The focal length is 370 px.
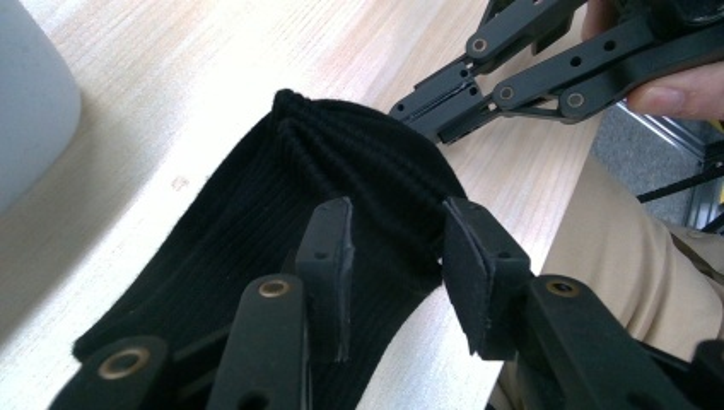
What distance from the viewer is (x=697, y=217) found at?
3.437 ft

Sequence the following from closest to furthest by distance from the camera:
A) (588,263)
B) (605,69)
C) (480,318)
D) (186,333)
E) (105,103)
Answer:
(480,318) < (186,333) < (605,69) < (105,103) < (588,263)

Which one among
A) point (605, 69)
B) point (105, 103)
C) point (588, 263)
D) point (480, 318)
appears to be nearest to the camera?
point (480, 318)

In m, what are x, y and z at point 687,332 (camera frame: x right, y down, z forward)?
(0.224, 0.087, 0.253)

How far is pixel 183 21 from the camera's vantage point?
0.157m

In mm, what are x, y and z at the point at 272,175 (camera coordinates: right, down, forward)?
(-30, -10, 124)

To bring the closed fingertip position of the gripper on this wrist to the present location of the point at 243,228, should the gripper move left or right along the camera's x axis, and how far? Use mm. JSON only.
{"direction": "left", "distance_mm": 47}

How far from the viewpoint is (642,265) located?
0.842 ft

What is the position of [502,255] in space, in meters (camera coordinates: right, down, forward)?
(0.028, 0.010, 0.073)

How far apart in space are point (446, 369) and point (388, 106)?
0.119 meters

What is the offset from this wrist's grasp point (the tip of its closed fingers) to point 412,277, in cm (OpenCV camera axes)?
(0.5, 1.4, -0.3)

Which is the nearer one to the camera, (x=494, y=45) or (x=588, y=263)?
(x=494, y=45)

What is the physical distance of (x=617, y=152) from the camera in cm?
103.9

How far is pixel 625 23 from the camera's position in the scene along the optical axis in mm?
116

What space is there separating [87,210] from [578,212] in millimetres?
272

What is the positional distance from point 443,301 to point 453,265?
7.7cm

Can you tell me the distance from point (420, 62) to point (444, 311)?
11.9 centimetres

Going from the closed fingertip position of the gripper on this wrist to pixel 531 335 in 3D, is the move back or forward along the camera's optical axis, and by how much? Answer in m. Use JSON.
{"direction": "back", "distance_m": 0.047}

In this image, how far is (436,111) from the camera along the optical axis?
14.4 centimetres

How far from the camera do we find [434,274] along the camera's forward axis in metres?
0.110

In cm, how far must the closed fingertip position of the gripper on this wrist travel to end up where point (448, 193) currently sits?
2.2

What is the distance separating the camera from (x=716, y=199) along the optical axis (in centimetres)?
108.0

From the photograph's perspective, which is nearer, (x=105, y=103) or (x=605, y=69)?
(x=605, y=69)

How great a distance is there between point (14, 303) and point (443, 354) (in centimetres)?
15.5

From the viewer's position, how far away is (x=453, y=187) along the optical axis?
0.120 meters

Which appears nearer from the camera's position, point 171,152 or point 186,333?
point 186,333

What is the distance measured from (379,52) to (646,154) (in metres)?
1.206
